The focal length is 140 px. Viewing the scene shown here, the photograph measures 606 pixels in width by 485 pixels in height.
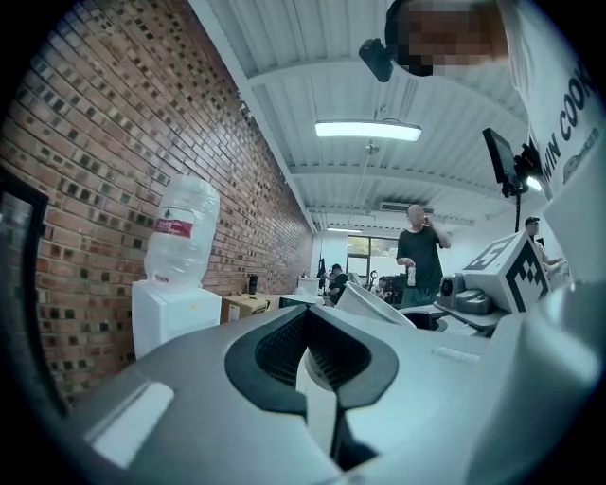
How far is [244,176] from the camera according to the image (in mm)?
1262

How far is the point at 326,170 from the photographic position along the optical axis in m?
2.43

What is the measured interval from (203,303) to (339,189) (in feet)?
10.64

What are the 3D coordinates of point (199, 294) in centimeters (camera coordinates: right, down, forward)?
(-42.8, 22.1, 48.4)

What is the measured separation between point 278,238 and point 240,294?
1.09m

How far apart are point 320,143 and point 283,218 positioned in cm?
134.6

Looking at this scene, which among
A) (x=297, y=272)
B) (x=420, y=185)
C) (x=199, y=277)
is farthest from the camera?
(x=297, y=272)

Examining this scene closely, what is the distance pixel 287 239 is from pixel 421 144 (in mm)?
2721

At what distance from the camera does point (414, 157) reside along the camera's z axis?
1824mm

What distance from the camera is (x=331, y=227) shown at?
426.3 centimetres

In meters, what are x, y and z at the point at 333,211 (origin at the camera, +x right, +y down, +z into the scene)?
(0.787, -0.761, 3.773)

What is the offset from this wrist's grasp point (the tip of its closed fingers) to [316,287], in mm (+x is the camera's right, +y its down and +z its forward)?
(321, 1245, 3649)

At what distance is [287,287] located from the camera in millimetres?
2764

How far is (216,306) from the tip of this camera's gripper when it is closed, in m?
0.61

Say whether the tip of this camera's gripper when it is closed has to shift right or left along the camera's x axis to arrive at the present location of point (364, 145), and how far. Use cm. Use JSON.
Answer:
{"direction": "right", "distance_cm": 90.4}

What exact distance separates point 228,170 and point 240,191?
0.23m

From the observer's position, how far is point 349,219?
13.142ft

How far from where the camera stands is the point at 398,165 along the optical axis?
2086 millimetres

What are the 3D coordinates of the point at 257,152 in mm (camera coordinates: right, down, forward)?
(-522, -956, 1389)

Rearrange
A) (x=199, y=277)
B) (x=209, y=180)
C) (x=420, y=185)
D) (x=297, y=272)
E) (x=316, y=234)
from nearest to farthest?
(x=199, y=277)
(x=209, y=180)
(x=420, y=185)
(x=297, y=272)
(x=316, y=234)

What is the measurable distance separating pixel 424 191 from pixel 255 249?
3577 mm

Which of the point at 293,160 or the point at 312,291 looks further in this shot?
the point at 312,291

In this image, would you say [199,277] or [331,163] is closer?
[199,277]

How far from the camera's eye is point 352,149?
6.522ft

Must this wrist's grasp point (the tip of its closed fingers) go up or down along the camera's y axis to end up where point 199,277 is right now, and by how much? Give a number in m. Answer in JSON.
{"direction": "down", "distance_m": 0.101}

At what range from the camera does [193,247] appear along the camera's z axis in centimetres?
45.1

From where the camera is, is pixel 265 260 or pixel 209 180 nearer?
pixel 209 180
